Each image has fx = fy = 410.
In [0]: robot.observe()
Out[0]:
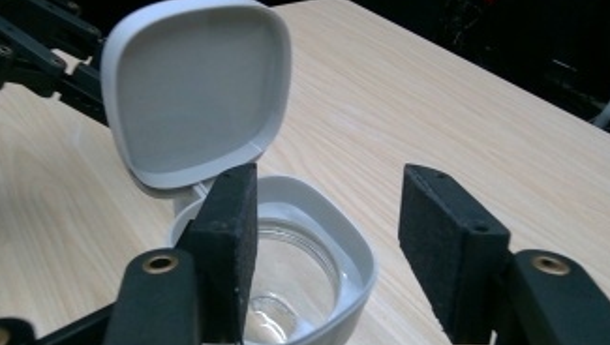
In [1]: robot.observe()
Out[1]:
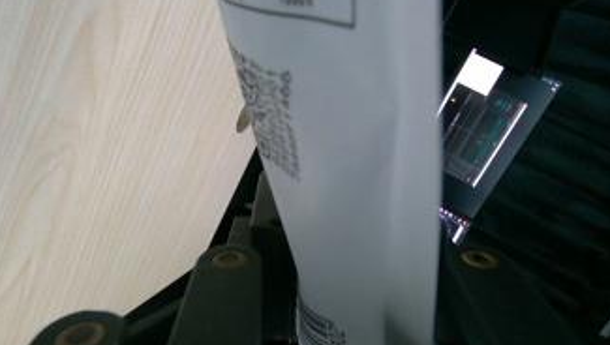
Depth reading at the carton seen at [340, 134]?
Approximately 2.3 in

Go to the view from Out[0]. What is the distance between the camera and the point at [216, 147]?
Approximately 7.2 in

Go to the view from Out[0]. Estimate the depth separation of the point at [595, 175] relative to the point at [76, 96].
Approximately 8.3 in

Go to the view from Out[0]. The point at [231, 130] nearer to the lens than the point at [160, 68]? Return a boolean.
False

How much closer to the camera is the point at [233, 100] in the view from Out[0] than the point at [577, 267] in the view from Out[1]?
54.3 in

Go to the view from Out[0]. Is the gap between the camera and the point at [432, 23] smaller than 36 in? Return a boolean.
False

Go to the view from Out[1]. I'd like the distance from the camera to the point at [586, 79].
Approximately 54.0 in

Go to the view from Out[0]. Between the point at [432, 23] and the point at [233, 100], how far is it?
Approximately 63.6 in

